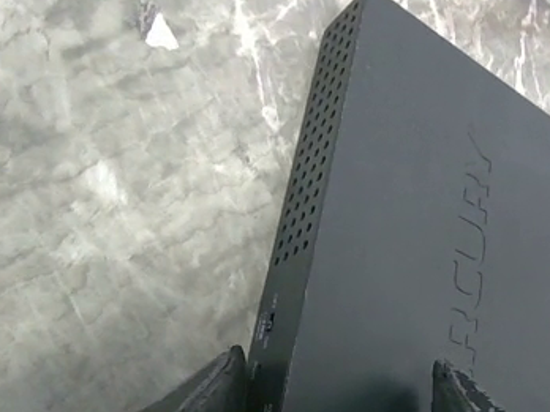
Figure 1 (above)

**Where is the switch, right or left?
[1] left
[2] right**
[2]

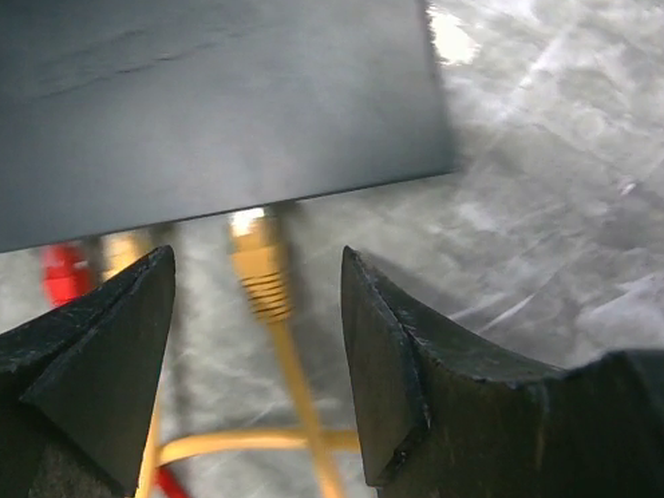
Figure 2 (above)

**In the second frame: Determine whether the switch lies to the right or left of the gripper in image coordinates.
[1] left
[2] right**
[1]

